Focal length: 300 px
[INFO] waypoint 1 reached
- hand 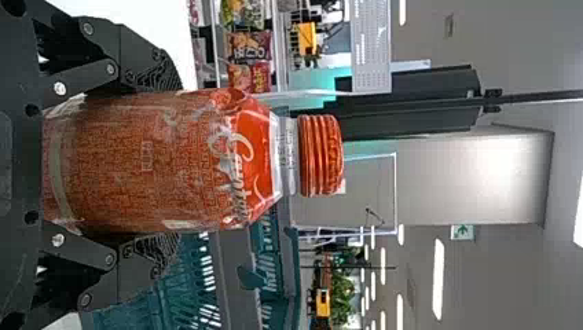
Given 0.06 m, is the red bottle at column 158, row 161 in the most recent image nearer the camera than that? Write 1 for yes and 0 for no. 0
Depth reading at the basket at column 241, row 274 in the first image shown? Approximately 0.33 m.
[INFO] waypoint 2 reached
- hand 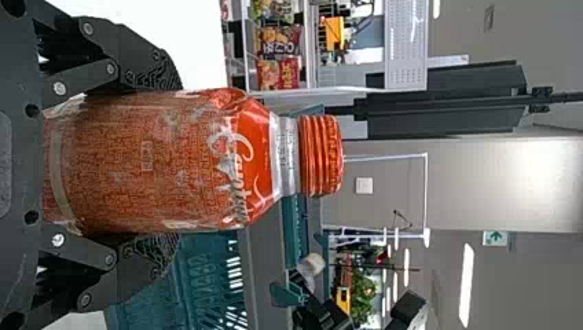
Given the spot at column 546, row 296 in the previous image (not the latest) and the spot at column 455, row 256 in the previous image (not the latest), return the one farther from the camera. That's the spot at column 455, row 256 in the previous image (not the latest).
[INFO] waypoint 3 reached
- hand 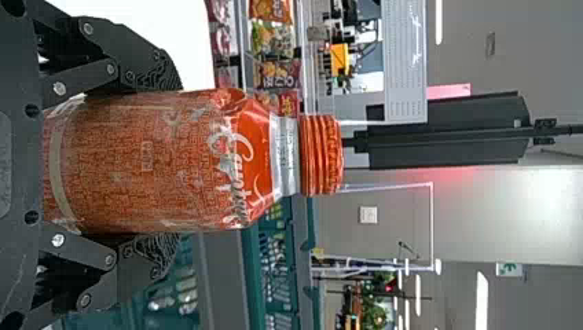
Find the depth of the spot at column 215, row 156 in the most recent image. It's 0.11 m away.
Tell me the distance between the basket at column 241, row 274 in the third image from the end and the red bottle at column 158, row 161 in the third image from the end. Estimated: 0.24 m.
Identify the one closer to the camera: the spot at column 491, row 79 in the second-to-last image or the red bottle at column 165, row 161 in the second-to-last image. That's the red bottle at column 165, row 161 in the second-to-last image.
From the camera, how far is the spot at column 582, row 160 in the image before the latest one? I'd say 1.97 m.
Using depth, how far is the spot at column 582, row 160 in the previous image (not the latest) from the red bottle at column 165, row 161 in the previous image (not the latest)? Straight line: 2.71 m.
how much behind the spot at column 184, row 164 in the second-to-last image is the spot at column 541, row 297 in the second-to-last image Close to 2.48 m.
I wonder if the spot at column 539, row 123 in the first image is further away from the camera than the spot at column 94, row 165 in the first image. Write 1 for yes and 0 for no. 1
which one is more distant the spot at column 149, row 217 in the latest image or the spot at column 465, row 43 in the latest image The more distant is the spot at column 465, row 43 in the latest image.
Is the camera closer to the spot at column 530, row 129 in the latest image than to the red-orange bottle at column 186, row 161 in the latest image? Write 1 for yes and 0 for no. 0
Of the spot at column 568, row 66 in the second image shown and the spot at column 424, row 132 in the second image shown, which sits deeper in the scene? Farther: the spot at column 568, row 66 in the second image shown
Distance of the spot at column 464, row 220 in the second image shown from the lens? Depth: 2.21 m.
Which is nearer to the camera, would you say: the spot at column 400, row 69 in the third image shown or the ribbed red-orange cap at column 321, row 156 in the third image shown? It's the ribbed red-orange cap at column 321, row 156 in the third image shown.
